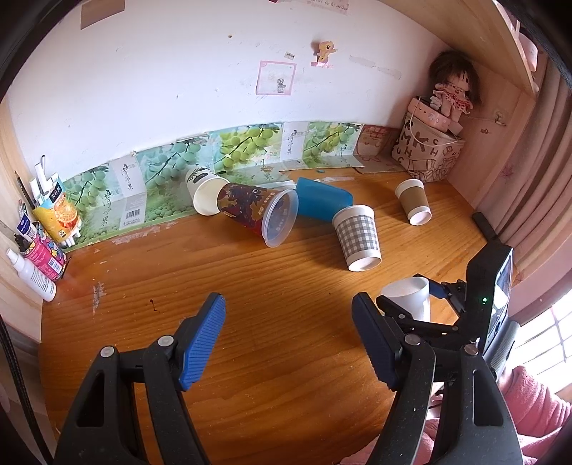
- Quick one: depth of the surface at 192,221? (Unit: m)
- 0.359 metres
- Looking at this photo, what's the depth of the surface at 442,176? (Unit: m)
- 0.561 metres
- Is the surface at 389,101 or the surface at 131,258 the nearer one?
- the surface at 131,258
